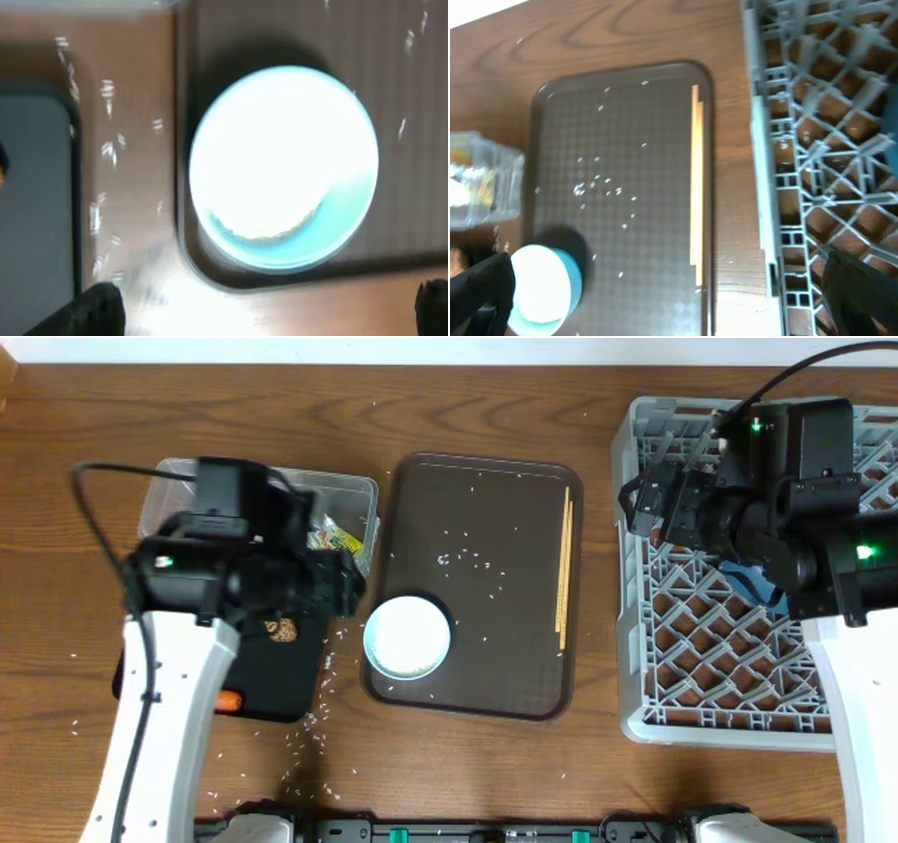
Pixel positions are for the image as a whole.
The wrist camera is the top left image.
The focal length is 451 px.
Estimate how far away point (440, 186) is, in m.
0.364
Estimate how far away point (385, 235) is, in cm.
35.3
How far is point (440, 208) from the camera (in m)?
0.366
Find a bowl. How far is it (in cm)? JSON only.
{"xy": [282, 168], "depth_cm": 30.6}
